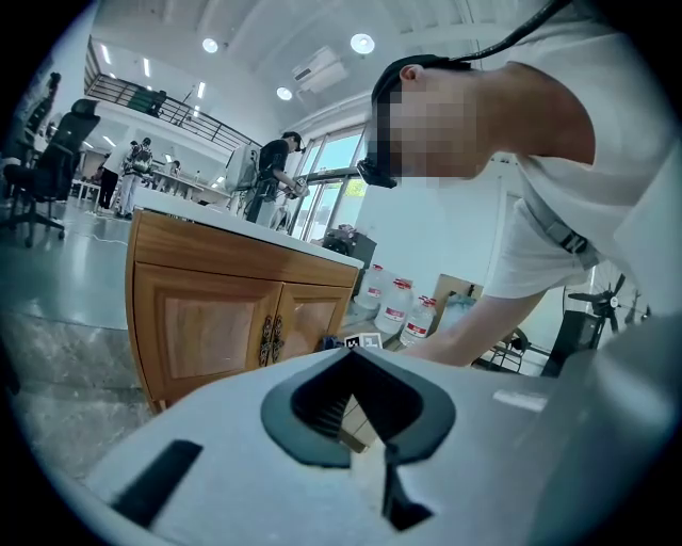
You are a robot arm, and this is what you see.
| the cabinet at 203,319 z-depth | 23.1 centimeters |
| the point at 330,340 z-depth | 52.6 centimeters |
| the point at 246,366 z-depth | 32.1 centimeters |
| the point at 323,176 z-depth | 426.5 centimeters |
